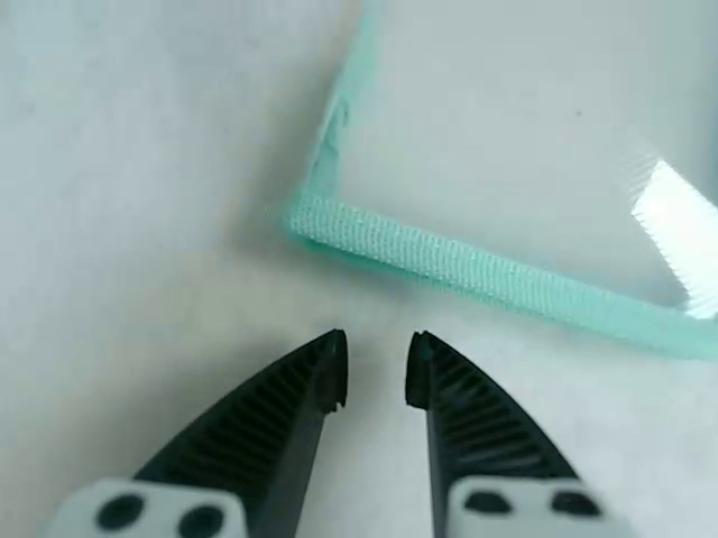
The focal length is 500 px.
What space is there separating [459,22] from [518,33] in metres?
0.021

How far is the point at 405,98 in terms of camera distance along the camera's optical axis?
0.555ft

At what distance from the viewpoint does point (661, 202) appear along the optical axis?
0.559 ft

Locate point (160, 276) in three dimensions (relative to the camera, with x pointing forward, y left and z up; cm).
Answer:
(15.8, 6.5, -0.2)

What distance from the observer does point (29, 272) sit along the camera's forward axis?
15.7 cm

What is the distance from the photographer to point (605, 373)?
164 millimetres

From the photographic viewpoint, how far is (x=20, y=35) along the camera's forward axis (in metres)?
0.164

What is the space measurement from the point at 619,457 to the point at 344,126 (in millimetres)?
139

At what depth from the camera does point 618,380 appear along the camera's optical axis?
0.164m

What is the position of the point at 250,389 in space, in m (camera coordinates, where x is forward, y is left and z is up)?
(0.110, 0.026, -0.026)

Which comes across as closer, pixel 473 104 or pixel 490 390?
pixel 490 390

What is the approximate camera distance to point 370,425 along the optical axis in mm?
157

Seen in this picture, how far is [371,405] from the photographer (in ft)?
0.517

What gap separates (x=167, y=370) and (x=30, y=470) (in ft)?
0.162

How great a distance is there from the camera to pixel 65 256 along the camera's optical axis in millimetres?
158

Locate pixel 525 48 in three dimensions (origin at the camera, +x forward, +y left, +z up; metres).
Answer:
(0.173, -0.053, 0.075)

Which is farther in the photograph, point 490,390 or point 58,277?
point 58,277

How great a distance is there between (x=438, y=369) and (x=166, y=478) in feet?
0.199

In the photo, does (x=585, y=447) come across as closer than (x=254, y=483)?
No

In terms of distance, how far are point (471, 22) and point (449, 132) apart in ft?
0.130
